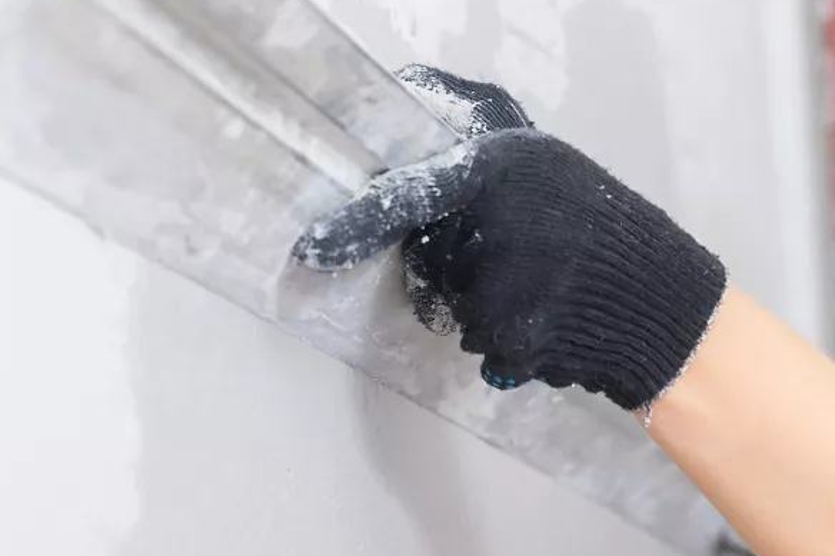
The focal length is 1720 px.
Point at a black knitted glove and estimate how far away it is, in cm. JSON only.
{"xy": [531, 253], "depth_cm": 62.3}
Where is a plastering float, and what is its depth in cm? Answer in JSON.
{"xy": [223, 137], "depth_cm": 59.1}
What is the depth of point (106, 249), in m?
0.593
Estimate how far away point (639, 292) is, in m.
0.657
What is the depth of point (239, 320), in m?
0.643
